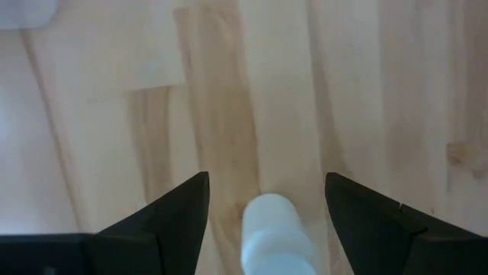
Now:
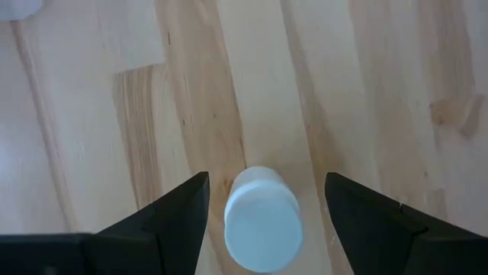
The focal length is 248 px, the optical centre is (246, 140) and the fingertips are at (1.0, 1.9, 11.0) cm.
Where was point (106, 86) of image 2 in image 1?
[121, 103]
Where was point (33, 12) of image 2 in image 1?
[47, 20]
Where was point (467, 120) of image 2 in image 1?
[483, 162]
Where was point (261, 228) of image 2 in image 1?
out of view
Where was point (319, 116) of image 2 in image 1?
[336, 150]
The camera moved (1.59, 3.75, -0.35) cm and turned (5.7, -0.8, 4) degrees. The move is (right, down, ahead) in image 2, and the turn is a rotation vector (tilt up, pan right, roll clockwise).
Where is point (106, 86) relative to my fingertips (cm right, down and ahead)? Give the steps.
Same point in image 1: (121, 103)
Lens distortion: small
Without the rotation = (121, 103) rotated by (-5.7, 0.8, -4) degrees = (125, 137)
Disparity in y = 137 − 86 = 51 px
Pixels from centre = 137 − 140 = -3 px
Depth = (focal length × move down − pixels from centre × move ahead) / disparity = (248 × 3.75 − (-3) × (-0.35)) / 51 = (930 − 1.05) / 51 = 928.95 / 51 = 18.2 cm
Right of the camera = (x − centre x) × depth / focal length = (106 − 246) × 18.2 / 248 = -10.3 cm
Down from the camera = (y − centre y) × depth / focal length = (86 − 140) × 18.2 / 248 = -4.0 cm
From the fingertips = (right, down, depth) − fingertips = (-10.3, -4.0, 18.2) − (1.0, 1.9, 11.0) = (-11.3, -5.9, 7.2) cm
Between the fingers? no
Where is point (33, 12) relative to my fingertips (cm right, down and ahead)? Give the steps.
Same point in image 1: (47, 20)
Lens distortion: small
Without the rotation = (47, 20) rotated by (-5.7, 0.8, -4) degrees = (53, 63)
Disparity in y = 63 − 12 = 51 px
Pixels from centre = 63 − 140 = -77 px
Depth = (focal length × move down − pixels from centre × move ahead) / disparity = (248 × 3.75 − (-77) × (-0.35)) / 51 = (930 − 26.95) / 51 = 903.05 / 51 = 17.7 cm
Right of the camera ≈ -15.4 cm
Down from the camera ≈ -9.2 cm
From the fingertips = (right, down, depth) − fingertips = (-15.4, -9.2, 17.7) − (1.0, 1.9, 11.0) = (-16.4, -11.1, 6.7) cm
Between the fingers? no
